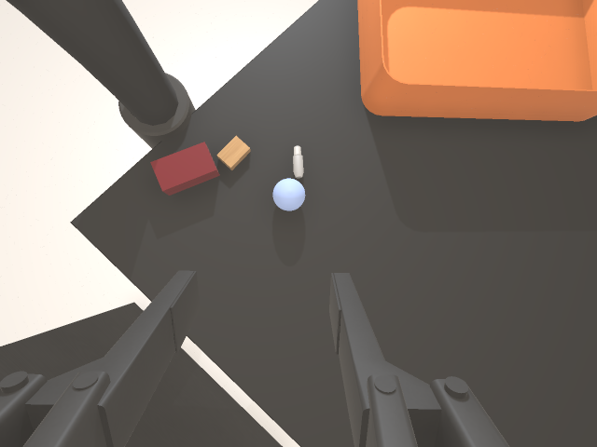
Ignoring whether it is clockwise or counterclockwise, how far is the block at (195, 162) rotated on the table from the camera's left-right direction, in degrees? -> 24°
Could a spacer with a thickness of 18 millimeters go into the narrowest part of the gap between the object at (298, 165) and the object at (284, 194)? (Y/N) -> N
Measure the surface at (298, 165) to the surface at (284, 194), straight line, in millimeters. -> 58 millimeters
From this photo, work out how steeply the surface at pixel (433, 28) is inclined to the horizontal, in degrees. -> 0°
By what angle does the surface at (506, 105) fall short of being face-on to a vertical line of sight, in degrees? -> 90°
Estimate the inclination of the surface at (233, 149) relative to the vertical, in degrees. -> 90°
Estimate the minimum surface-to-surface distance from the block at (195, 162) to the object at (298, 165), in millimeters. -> 101 millimeters
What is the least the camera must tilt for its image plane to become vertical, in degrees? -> 82°
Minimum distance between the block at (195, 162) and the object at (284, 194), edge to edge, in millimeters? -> 76 millimeters
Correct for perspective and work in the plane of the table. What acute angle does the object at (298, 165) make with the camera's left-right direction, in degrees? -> 87°
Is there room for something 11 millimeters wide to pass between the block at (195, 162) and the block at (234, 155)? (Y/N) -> N
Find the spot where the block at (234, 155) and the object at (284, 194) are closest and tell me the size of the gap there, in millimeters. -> 61 millimeters
